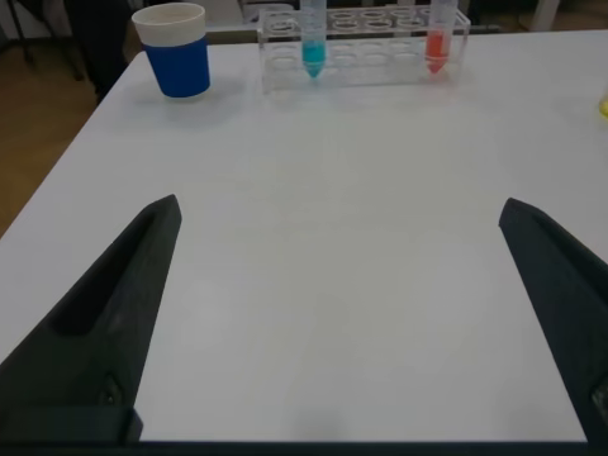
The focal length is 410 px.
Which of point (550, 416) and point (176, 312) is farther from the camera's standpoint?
point (176, 312)

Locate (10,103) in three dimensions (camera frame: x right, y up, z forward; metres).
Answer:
(-1.514, 0.645, 2.105)

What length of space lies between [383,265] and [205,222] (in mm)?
146

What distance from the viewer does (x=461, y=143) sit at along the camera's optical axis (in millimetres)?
404

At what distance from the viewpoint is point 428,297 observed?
27.4 centimetres

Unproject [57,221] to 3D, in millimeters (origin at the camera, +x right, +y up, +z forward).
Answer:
(-206, 6, 342)

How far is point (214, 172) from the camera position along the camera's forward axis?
0.381 meters

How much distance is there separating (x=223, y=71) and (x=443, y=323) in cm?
43.9

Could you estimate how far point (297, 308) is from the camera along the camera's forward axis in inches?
10.66

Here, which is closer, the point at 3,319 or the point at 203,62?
the point at 3,319

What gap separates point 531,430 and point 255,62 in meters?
0.518

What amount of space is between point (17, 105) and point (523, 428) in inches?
100.43

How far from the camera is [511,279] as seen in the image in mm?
282

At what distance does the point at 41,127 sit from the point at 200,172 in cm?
195.8

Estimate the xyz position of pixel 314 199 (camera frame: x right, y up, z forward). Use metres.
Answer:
(0.009, 0.024, 0.349)

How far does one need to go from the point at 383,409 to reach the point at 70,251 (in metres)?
0.255

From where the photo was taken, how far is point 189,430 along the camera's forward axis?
0.219m

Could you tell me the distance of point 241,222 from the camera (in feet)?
1.090

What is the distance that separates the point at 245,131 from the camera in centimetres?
43.5

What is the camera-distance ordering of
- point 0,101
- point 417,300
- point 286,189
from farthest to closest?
1. point 0,101
2. point 286,189
3. point 417,300

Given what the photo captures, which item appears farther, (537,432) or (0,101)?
(0,101)

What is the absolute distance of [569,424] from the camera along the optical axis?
0.212 metres

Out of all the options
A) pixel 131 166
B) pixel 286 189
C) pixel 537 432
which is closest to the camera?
pixel 537 432
